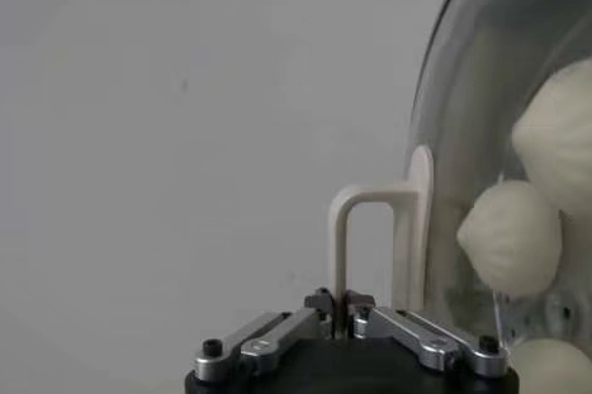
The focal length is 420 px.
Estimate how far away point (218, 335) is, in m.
0.533
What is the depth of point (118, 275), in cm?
52.6
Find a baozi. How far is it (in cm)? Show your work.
Pixel: (510, 232)
Endpoints: (475, 203), (553, 277)
Apparent size = √((553 − 475)² + (277 − 203)²) = 108 px
True size ≈ 6.9 cm
Depth = focal length × true size ÷ apparent size = 420 × 6.9 ÷ 108 = 26.8 cm
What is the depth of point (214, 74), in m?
0.505
